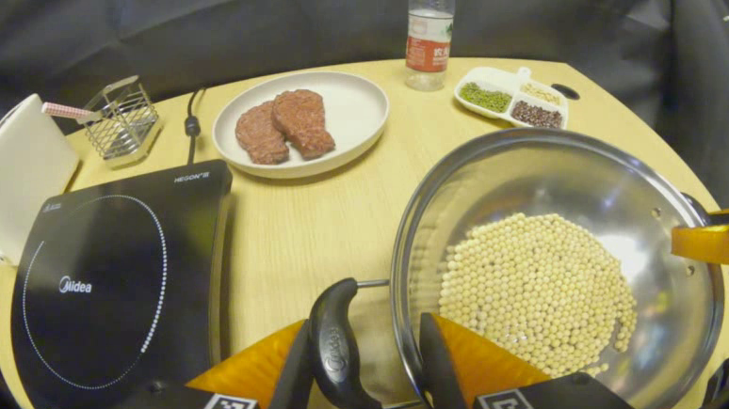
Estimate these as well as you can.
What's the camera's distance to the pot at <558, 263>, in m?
0.205 m
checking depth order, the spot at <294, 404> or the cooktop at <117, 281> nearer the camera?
the spot at <294, 404>
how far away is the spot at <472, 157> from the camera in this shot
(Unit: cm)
19.5 cm
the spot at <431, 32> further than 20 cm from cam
yes
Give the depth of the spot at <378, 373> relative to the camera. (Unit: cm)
17.9 cm
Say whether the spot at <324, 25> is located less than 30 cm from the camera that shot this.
no
